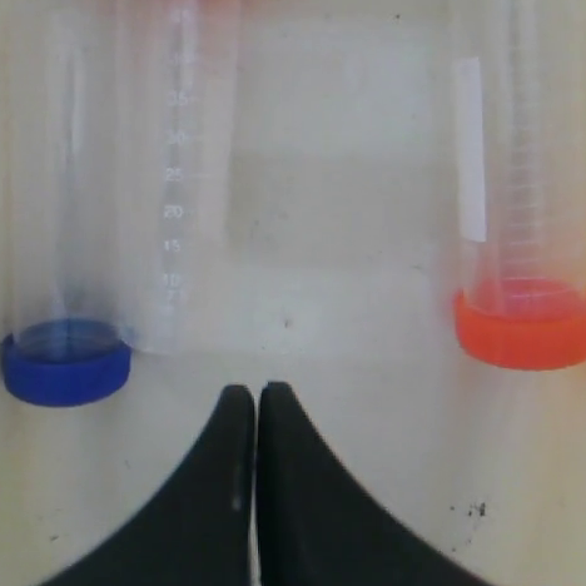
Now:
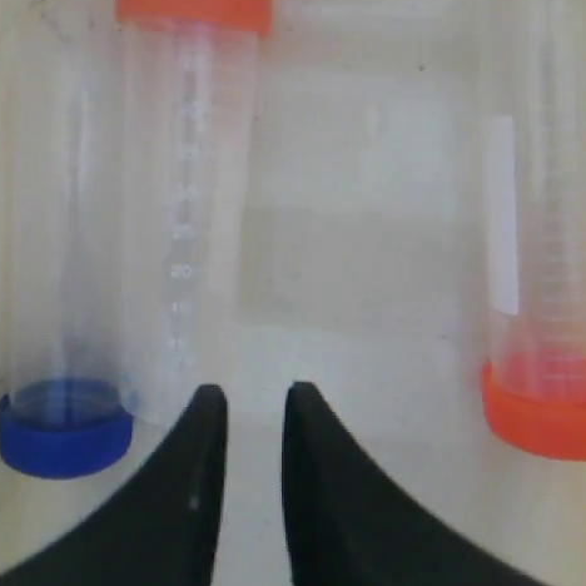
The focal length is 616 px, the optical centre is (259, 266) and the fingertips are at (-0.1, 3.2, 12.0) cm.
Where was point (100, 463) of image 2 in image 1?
[103, 392]
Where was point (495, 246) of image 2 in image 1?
[465, 180]
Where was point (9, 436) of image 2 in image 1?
[15, 371]
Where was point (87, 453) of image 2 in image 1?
[89, 384]
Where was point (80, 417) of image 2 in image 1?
[81, 352]
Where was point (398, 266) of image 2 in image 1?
[376, 204]
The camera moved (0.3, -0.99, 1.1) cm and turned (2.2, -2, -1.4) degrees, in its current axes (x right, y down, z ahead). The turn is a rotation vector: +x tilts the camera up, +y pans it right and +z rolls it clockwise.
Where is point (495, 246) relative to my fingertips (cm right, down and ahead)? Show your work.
Same point in image 1: (465, 180)
Lens distortion: small
With the camera's turn undone = (465, 180) rotated by (-2.2, 2, 1.4) degrees = (490, 208)
Disparity in y = 208 − 246 = -38 px
Pixels from centre = 208 − 266 = -58 px
Depth = (focal length × move down − pixels from centre × move ahead) / disparity = (616 × (-0.99) − (-58) × 1.1) / (-38) = (-609.84 − (-63.8)) / (-38) = -546.04 / (-38) = 14.4 cm
Right of the camera = (x − centre x) × depth / focal length = (495 − 259) × 14.4 / 616 = 5.5 cm
Down from the camera = (y − centre y) × depth / focal length = (246 − 266) × 14.4 / 616 = -0.5 cm
From the fingertips = (right, down, depth) − fingertips = (5.5, -0.5, 14.4) − (-0.1, 3.2, 12.0) = (5.6, -3.7, 2.4) cm
Would the fingertips close on that exact spot? no
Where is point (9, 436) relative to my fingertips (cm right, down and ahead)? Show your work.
Same point in image 1: (15, 371)
Lens distortion: small
With the camera's turn undone = (15, 371) rotated by (-2.2, 2, 1.4) degrees = (35, 388)
Disparity in y = 388 − 436 = -48 px
Pixels from centre = 388 − 266 = 122 px
Depth = (focal length × move down − pixels from centre × move ahead) / disparity = (616 × (-0.99) − 122 × 1.1) / (-48) = (-609.84 − 134.2) / (-48) = -744.04 / (-48) = 15.5 cm
Right of the camera = (x − centre x) × depth / focal length = (9 − 259) × 15.5 / 616 = -6.3 cm
Down from the camera = (y − centre y) × depth / focal length = (436 − 266) × 15.5 / 616 = 4.3 cm
From the fingertips = (right, down, depth) − fingertips = (-6.3, 4.3, 15.5) − (-0.1, 3.2, 12.0) = (-6.2, 1.1, 3.5) cm
Would the fingertips close on that exact spot? no
